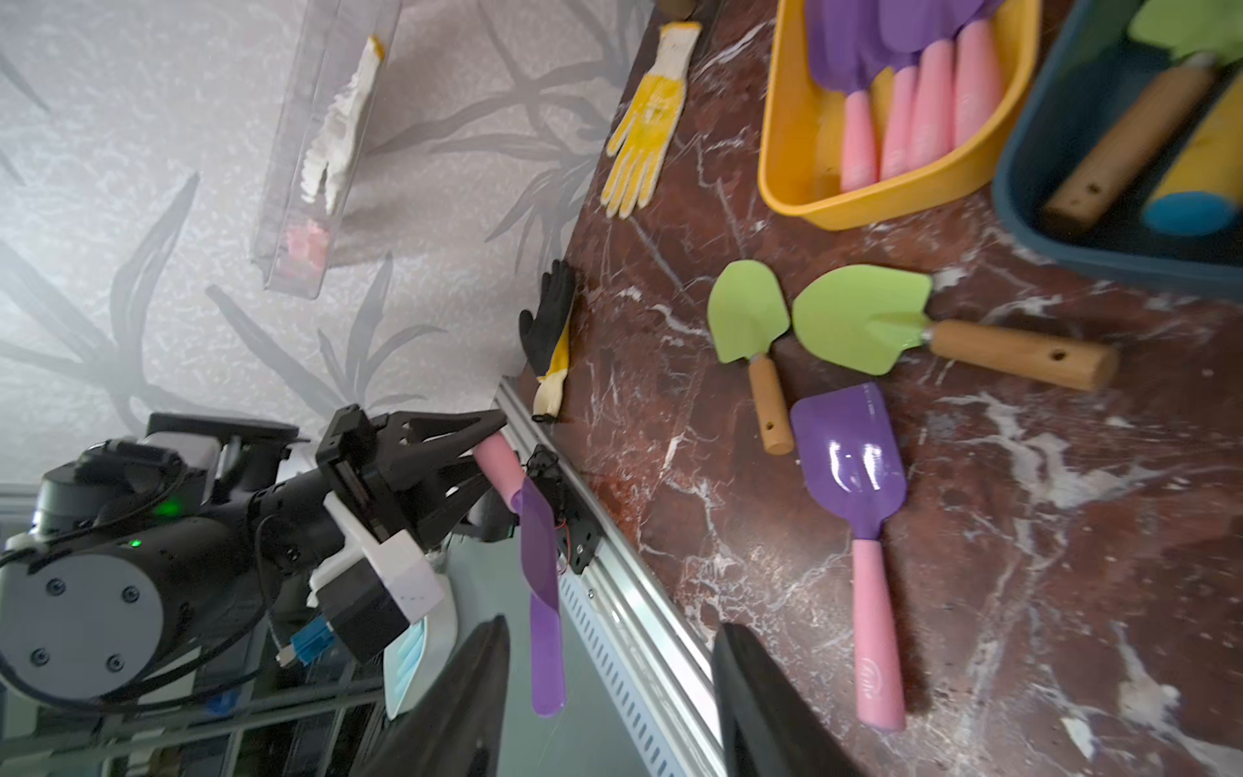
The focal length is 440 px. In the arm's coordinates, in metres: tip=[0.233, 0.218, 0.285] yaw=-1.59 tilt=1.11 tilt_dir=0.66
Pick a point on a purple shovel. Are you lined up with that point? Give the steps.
Purple shovel: pixel (843, 435)
Going straight down, the gripper lands at: (981, 580)
Error right in the picture ~ -0.058 m
Error up in the picture ~ 0.089 m
Picture right, in the arm's axes = (cos(yaw), sin(yaw)) = (cos(-1.59), sin(-1.59)) = (-0.019, -1.000)
Picture up, in the arm's axes = (-sin(yaw), cos(yaw)) = (1.000, -0.019)
Move = error right * picture right + error up * picture up = -0.058 * (-0.019, -1.000) + 0.089 * (1.000, -0.019) = (0.090, 0.056) m
Goal = tip + move = (0.233, 0.218) + (0.090, 0.056) = (0.323, 0.274) m
Distance to move = sqrt(0.090**2 + 0.056**2) = 0.106 m
Lined up (within 0.02 m)? 0.106 >= 0.02, so no
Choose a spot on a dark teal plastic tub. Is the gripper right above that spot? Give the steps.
Dark teal plastic tub: pixel (1098, 71)
Going straight down, the gripper lands at: (981, 580)
Error right in the picture ~ 0.107 m
Error up in the picture ~ 0.248 m
Picture right, in the arm's axes = (cos(yaw), sin(yaw)) = (cos(-1.59), sin(-1.59)) = (-0.019, -1.000)
Picture up, in the arm's axes = (-sin(yaw), cos(yaw)) = (1.000, -0.019)
Move = error right * picture right + error up * picture up = 0.107 * (-0.019, -1.000) + 0.248 * (1.000, -0.019) = (0.246, -0.112) m
Goal = tip + move = (0.233, 0.218) + (0.246, -0.112) = (0.479, 0.106) m
Distance to move = sqrt(0.246**2 + (-0.112)**2) = 0.270 m
Lined up (within 0.02 m)? 0.270 >= 0.02, so no
